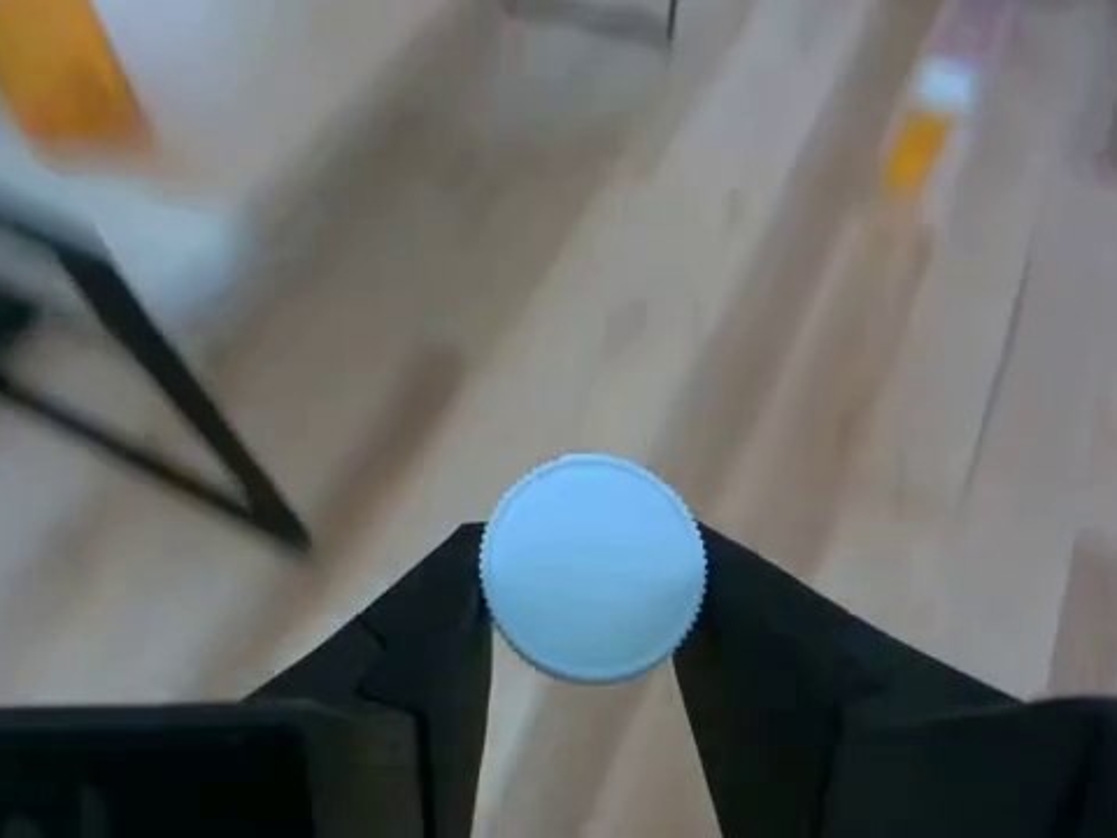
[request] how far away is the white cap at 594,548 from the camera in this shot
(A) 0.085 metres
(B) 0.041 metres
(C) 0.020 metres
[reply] (A) 0.085 metres
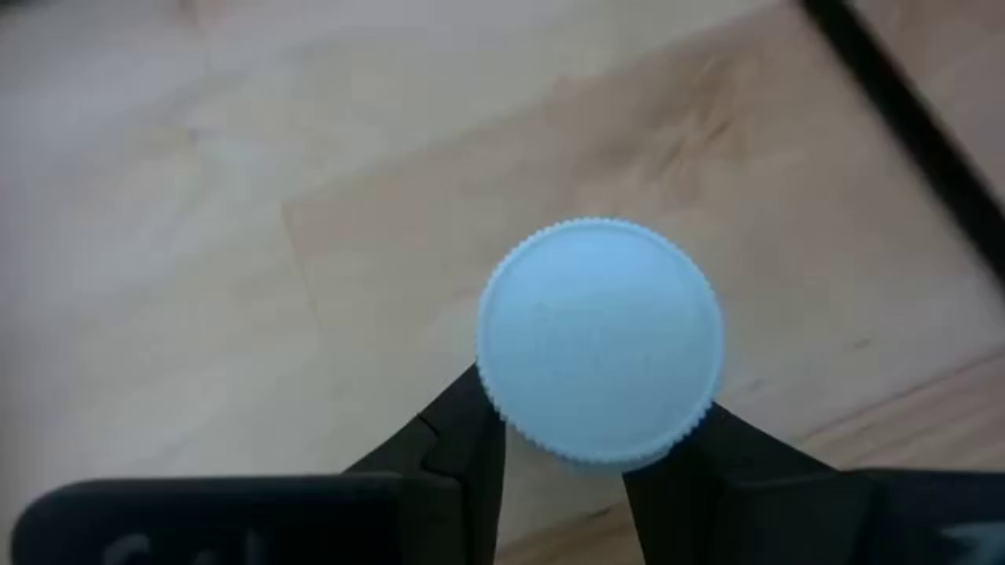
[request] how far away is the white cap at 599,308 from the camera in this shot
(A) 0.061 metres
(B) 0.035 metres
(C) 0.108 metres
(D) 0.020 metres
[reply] (A) 0.061 metres
